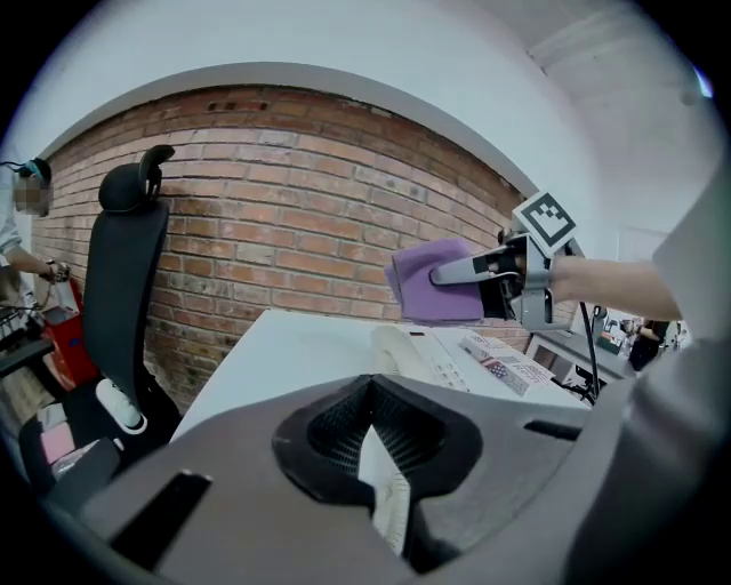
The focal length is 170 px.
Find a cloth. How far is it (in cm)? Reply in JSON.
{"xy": [425, 303], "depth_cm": 23.8}
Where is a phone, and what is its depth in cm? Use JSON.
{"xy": [415, 354], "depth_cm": 25.4}
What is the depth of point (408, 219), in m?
0.53
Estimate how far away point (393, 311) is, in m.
0.59
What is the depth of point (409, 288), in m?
0.24
